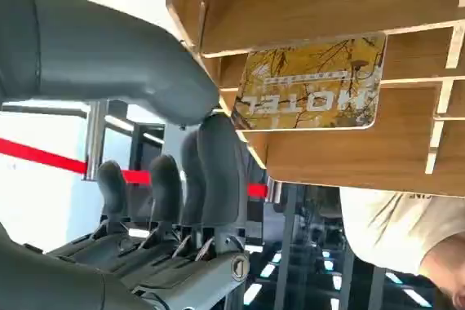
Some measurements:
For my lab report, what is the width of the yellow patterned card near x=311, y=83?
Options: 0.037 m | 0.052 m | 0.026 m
0.052 m

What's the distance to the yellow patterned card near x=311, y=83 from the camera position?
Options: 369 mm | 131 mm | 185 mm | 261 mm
131 mm

